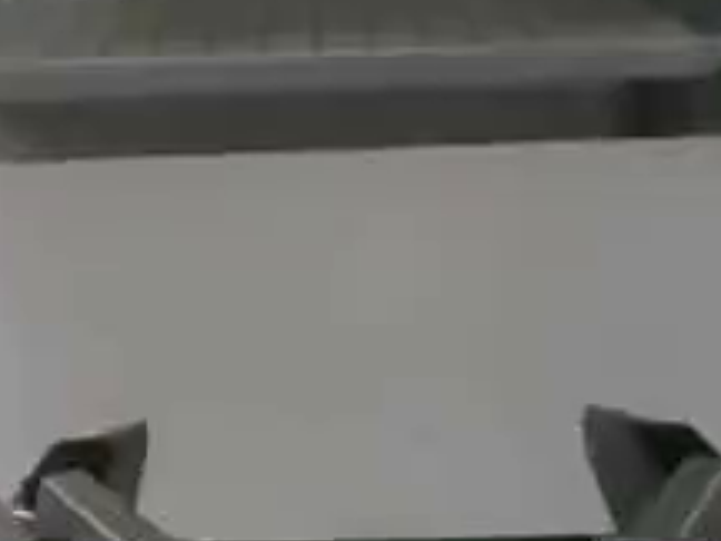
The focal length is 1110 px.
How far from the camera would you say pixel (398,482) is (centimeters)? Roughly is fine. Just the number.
32
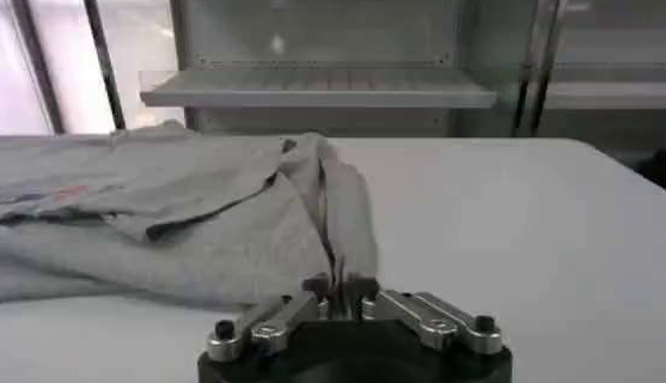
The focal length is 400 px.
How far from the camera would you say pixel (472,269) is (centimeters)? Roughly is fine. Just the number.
26
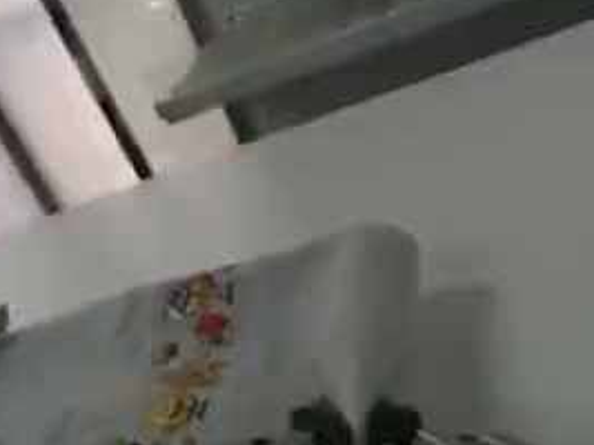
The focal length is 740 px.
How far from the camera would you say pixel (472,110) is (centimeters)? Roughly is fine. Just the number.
44
